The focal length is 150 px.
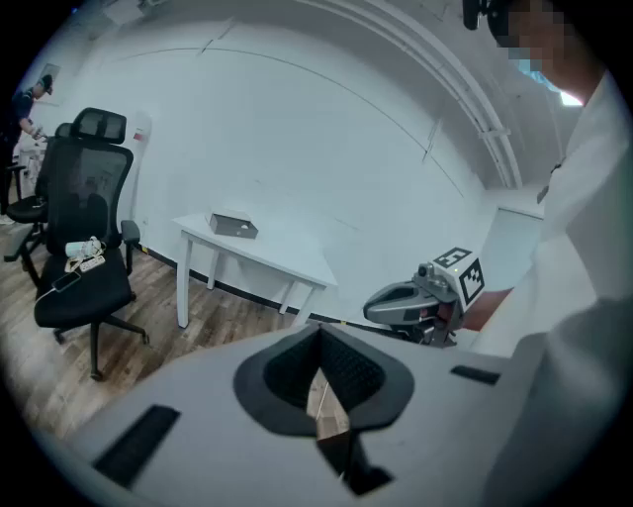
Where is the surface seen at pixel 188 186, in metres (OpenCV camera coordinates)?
(-1.036, -0.533, 0.921)

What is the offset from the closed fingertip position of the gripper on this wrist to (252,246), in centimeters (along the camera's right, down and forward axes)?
(-32.7, -8.6, 59.2)

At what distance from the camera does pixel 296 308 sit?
1.44m

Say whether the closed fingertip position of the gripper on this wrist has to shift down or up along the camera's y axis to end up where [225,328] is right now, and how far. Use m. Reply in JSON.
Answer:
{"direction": "down", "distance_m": 0.517}

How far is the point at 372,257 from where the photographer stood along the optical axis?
140.0cm

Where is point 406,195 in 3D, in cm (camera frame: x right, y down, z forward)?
(84.5, -54.5, 124.9)

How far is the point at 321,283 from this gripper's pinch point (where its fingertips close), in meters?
0.64

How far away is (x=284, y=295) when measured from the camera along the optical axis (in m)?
1.38

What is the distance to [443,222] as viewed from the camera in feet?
4.71

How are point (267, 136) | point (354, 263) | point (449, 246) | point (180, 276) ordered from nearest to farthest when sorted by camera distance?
point (180, 276) → point (267, 136) → point (354, 263) → point (449, 246)

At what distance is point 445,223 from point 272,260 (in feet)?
6.38

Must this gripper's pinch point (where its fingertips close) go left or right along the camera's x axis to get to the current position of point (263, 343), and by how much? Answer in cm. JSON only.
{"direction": "left", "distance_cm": 3.9}

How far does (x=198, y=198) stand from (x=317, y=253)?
1.06 m

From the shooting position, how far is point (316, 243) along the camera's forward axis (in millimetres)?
1260

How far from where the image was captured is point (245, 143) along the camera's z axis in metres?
0.91

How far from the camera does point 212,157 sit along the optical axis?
2.932 feet

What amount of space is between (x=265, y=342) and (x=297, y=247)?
0.95m

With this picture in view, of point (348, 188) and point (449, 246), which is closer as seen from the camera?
point (348, 188)

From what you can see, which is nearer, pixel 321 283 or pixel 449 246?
pixel 321 283

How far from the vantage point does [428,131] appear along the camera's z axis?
3.481 ft

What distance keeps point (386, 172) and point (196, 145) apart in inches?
62.93

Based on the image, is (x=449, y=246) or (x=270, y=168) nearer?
(x=270, y=168)

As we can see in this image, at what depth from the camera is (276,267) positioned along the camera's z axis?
2.165 feet

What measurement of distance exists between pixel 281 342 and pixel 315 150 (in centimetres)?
125.6

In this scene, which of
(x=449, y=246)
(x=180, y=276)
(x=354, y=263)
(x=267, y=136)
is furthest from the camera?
(x=449, y=246)

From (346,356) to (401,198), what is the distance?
4.978 feet

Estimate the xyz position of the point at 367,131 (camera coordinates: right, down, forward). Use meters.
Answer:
(0.419, -1.018, 1.010)
